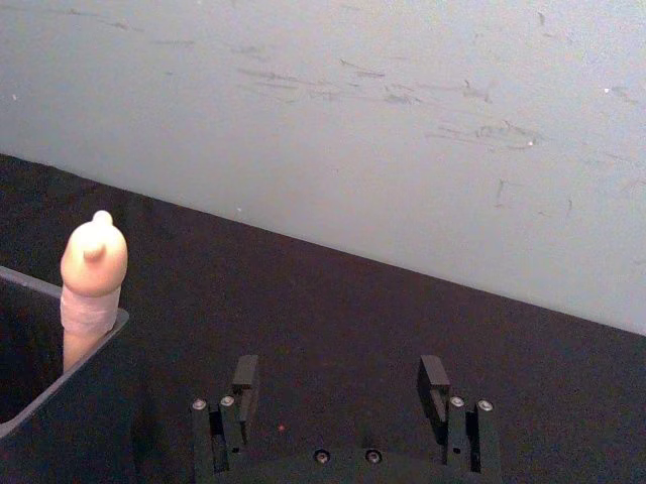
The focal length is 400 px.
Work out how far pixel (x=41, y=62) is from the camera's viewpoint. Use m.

0.421m

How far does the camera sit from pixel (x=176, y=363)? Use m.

0.274m

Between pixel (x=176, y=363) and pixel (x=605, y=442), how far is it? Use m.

0.308m

